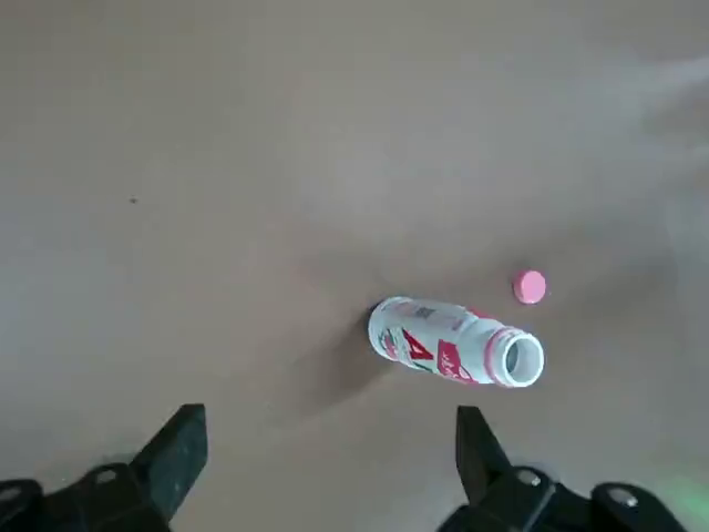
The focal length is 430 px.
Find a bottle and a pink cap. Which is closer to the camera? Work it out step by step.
Bottle: pixel (447, 340), depth: about 33.0 cm
Pink cap: pixel (530, 283), depth: about 52.4 cm
Compare the depths: 33.0 < 52.4
Closer: bottle
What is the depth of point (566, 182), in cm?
55.2
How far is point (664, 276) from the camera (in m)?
0.62
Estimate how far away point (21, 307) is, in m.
0.35
